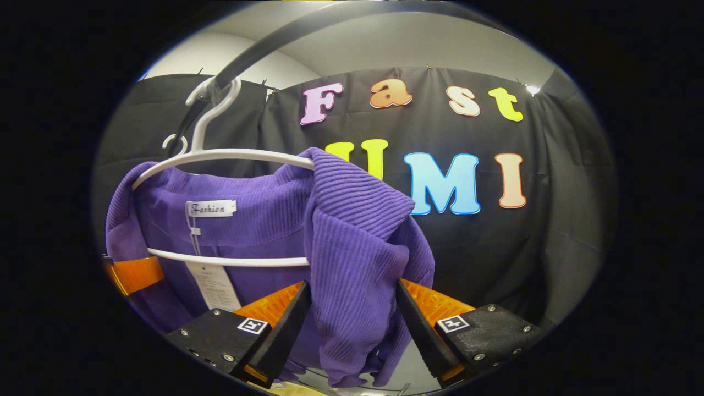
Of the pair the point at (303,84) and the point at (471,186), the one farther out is the point at (303,84).
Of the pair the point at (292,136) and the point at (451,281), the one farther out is the point at (292,136).
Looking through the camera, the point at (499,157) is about 60.1 cm away.
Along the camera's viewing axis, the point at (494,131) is 60.3 cm out.
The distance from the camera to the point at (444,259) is 71.1 cm.
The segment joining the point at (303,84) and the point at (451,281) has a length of 168.6 cm.
